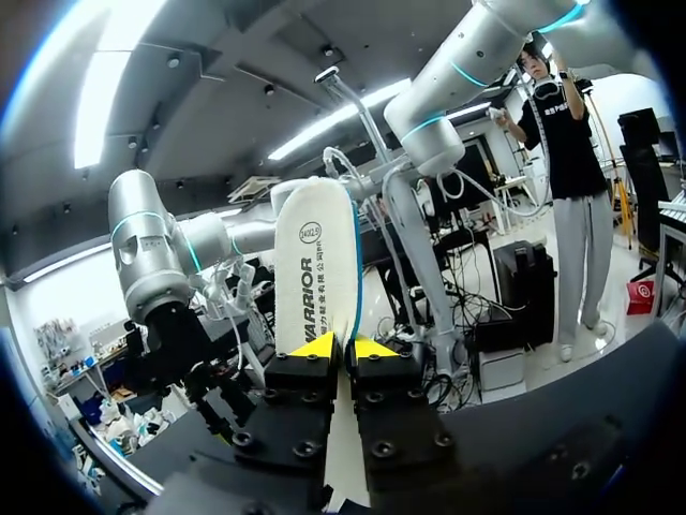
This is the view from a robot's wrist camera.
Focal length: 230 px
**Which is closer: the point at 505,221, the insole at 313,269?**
the insole at 313,269

